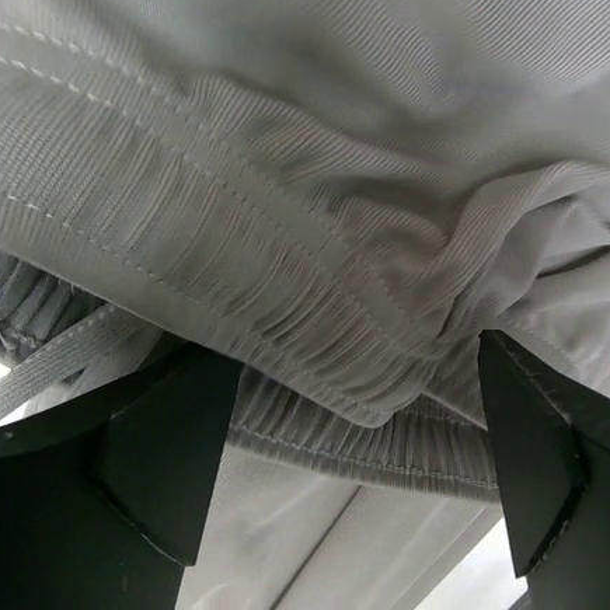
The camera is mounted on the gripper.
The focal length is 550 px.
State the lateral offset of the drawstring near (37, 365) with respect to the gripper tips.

left: 6.5 cm

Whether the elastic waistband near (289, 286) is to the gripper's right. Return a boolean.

false

